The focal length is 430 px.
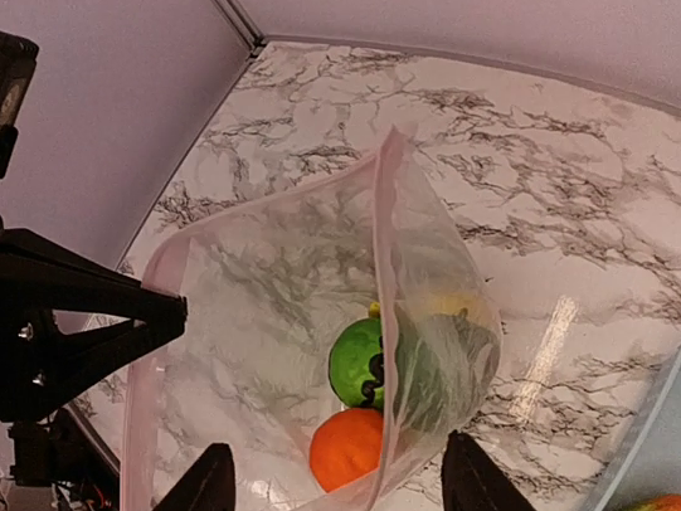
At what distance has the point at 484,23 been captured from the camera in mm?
488

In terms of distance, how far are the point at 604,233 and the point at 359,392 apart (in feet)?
0.958

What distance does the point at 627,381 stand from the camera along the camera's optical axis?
0.329m

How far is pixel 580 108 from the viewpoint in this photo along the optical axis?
0.445m

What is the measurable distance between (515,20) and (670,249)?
0.324 meters

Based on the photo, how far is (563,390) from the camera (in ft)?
1.151

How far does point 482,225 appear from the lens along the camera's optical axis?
44.2 cm

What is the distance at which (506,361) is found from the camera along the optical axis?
1.253 feet

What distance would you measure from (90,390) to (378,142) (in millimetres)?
554

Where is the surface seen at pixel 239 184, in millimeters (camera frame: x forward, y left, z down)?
(601, 143, -101)

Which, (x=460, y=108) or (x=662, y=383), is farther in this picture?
(x=460, y=108)

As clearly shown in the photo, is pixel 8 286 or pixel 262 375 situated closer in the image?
pixel 8 286

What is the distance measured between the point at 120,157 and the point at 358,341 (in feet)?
1.758

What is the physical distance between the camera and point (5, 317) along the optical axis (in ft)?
0.379

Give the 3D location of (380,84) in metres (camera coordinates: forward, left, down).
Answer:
(0.573, -0.057, -0.237)

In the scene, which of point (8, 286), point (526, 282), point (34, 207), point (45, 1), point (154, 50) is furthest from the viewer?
point (154, 50)

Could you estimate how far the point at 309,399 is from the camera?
1.443ft

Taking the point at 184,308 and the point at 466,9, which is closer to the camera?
the point at 184,308

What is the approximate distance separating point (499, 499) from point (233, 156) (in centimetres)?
62.3

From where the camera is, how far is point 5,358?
11.9cm

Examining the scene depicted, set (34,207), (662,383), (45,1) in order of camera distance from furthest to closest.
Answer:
(34,207)
(45,1)
(662,383)

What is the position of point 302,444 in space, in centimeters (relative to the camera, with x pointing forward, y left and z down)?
(42.2, 3.8, 19.7)

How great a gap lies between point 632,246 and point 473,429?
0.788 feet
